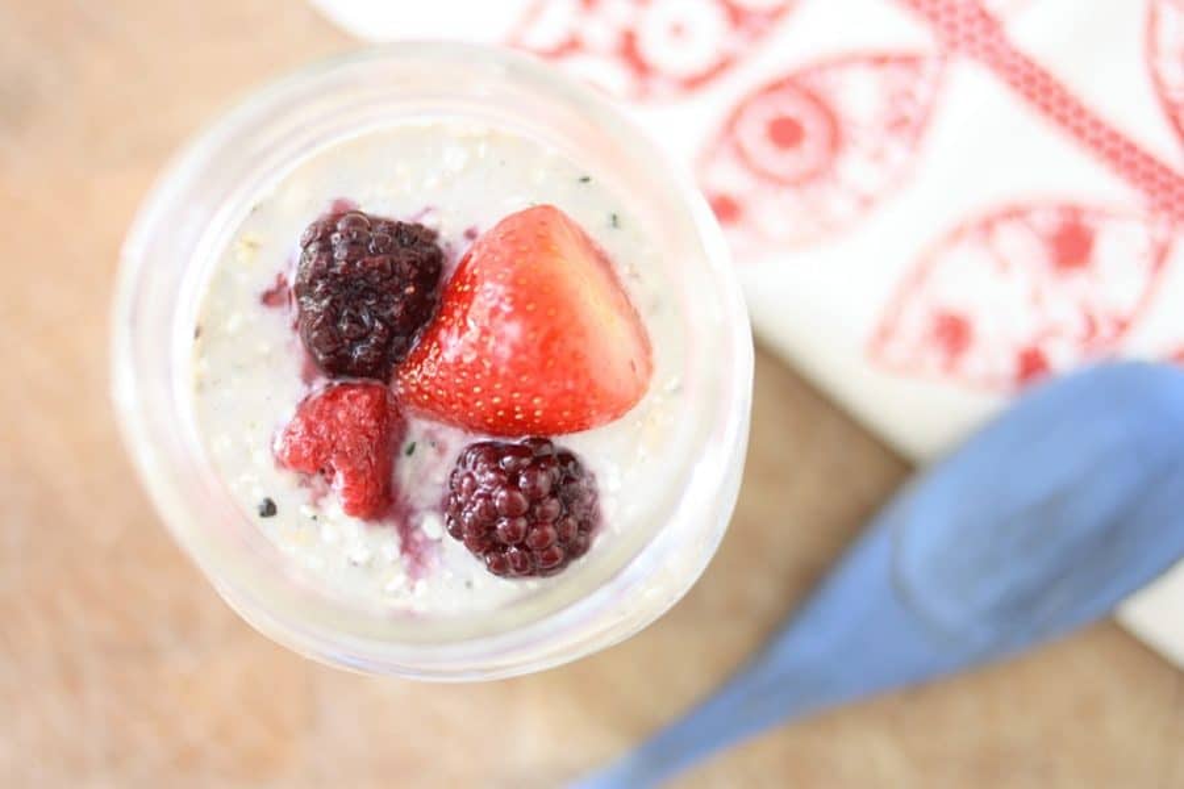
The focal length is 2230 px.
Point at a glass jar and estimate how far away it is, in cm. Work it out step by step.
Location: (203, 238)
Edges: (192, 143), (682, 591)
Apparent size = √((682 - 192)² + (591 - 143)²) = 664 px
Real size ≈ 8.5 cm
Depth = focal length · real size / apparent size = 2230 · 8.5 / 664 = 28.5 cm
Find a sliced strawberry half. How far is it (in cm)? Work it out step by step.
Location: (529, 334)
Edges: (411, 408), (618, 282)
Apparent size = √((618 - 411)² + (408 - 282)²) = 242 px
Real size ≈ 3.0 cm
Depth = focal length · real size / apparent size = 2230 · 3.0 / 242 = 27.6 cm
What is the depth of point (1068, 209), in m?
0.342
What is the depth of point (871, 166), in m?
0.343
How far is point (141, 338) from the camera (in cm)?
28.9
